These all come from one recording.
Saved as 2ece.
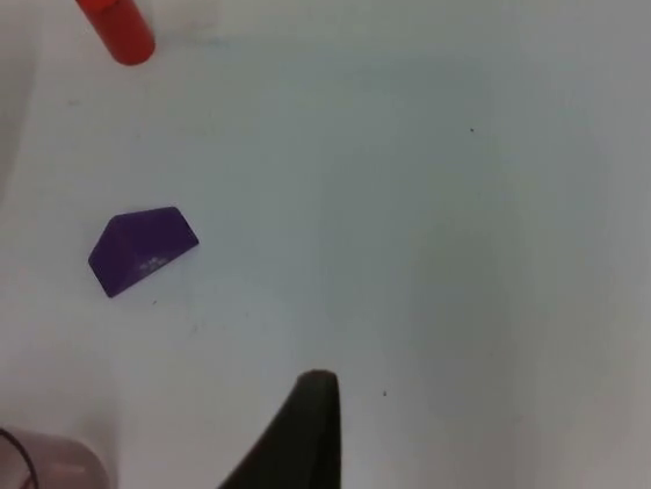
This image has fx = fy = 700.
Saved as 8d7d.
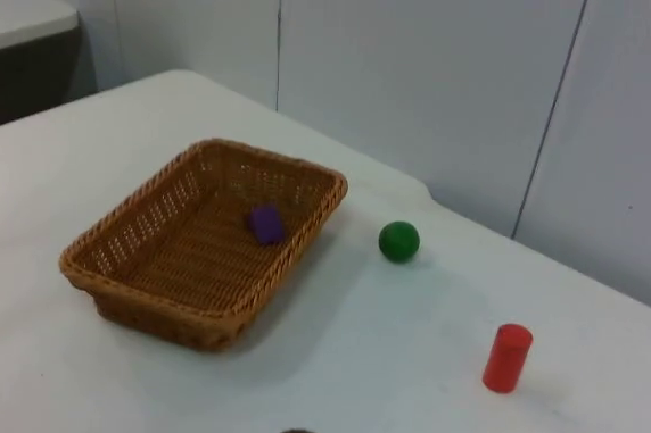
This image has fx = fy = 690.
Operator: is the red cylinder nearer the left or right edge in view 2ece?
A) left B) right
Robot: A
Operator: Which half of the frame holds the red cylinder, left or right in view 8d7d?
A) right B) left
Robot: A
